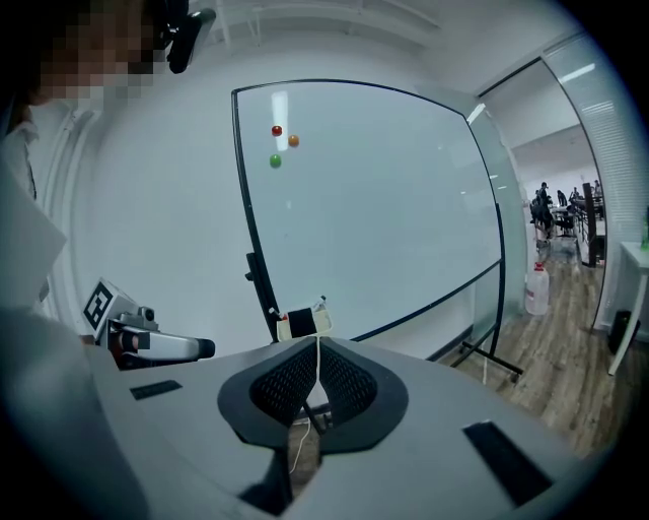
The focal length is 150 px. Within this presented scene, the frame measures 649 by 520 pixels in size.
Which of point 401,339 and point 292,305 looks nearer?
point 292,305

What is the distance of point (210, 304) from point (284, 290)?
21.7cm

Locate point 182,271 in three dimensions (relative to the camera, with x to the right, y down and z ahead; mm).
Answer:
(-395, 32, 338)

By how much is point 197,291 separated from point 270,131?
0.495 m

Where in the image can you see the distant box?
(316, 323)

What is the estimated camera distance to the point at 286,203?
0.371 meters

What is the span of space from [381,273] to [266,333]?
37.0 centimetres

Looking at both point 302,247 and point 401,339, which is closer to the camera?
point 302,247

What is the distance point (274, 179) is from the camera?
1.183 feet

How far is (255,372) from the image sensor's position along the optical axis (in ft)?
0.201

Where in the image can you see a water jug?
(537, 288)

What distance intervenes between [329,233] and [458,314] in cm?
126.6

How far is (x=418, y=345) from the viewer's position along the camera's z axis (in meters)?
0.839

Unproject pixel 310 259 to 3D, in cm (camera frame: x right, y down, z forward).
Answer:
(-3.2, -0.1, 38.9)

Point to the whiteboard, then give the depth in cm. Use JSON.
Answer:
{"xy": [375, 202], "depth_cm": 41.3}

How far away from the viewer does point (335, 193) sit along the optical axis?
1.282 ft

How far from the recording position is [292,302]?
1.269 ft

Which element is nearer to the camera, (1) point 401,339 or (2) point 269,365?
(2) point 269,365

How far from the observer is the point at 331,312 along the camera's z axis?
0.406 meters

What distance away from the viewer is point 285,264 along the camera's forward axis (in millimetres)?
379
